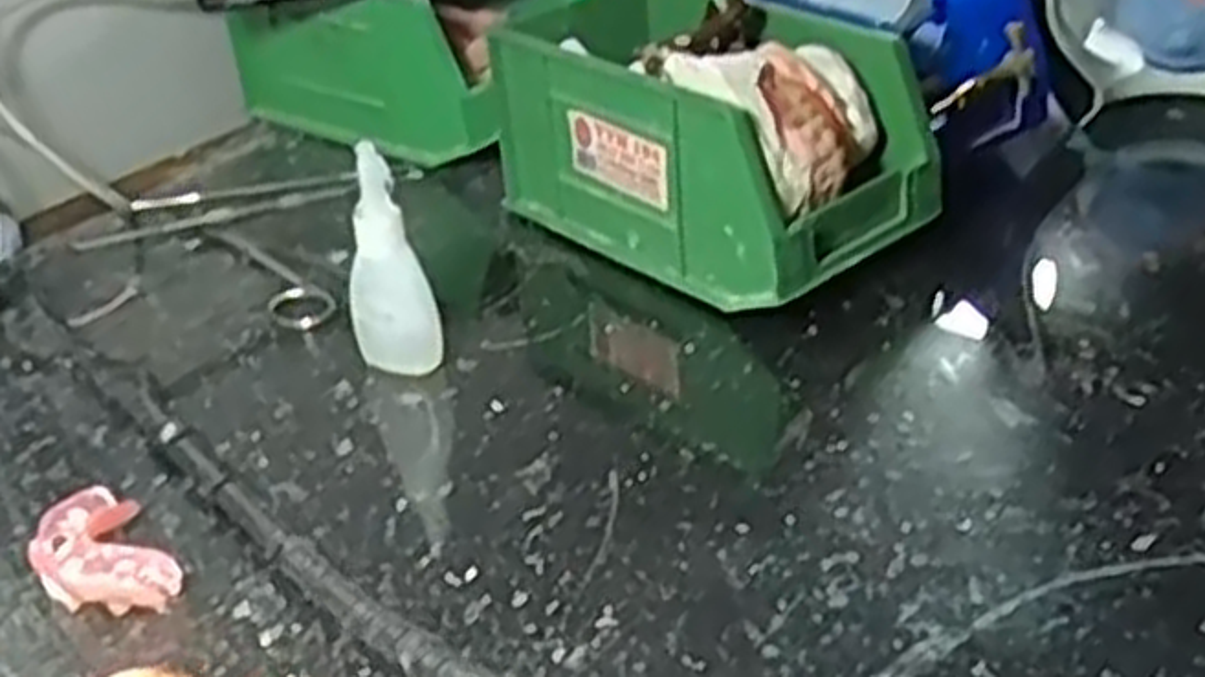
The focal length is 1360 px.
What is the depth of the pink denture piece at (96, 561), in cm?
41.3
